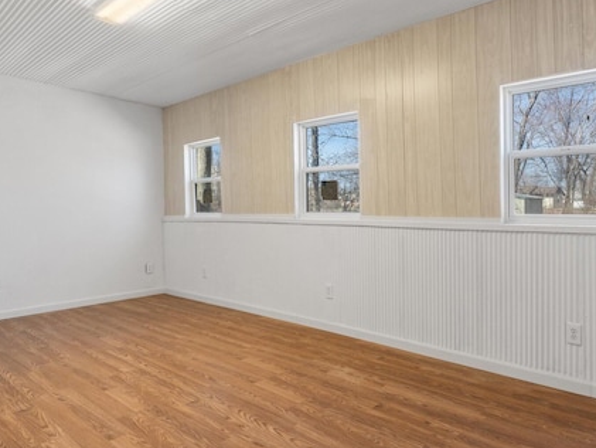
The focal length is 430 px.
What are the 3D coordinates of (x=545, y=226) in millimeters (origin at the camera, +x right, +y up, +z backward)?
(1668, -15, -2731)

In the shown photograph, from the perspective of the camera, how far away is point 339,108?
4.10 meters

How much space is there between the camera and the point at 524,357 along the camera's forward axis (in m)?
2.86

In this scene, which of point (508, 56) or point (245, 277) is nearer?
point (508, 56)

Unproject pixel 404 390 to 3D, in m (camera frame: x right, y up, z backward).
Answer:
(0.71, -1.09, -2.82)

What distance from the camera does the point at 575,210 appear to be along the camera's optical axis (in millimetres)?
2704

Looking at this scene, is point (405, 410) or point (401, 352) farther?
point (401, 352)

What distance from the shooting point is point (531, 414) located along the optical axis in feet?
7.82

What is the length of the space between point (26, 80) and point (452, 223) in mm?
5122

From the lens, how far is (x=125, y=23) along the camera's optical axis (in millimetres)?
3611

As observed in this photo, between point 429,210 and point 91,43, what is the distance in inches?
132

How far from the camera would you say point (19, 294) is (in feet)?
18.1

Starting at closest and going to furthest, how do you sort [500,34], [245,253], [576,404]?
1. [576,404]
2. [500,34]
3. [245,253]

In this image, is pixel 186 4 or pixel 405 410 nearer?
pixel 405 410

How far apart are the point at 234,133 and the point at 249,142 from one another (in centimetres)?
34

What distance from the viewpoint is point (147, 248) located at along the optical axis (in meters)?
6.58

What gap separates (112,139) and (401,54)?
4276 millimetres

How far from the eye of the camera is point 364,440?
2266mm

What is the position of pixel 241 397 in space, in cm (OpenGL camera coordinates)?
(-35, -111, -289)

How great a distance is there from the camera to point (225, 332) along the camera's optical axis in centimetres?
444

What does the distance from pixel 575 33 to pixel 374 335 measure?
2783 mm

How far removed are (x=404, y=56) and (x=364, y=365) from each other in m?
2.53

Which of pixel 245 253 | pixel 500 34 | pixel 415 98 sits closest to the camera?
pixel 500 34
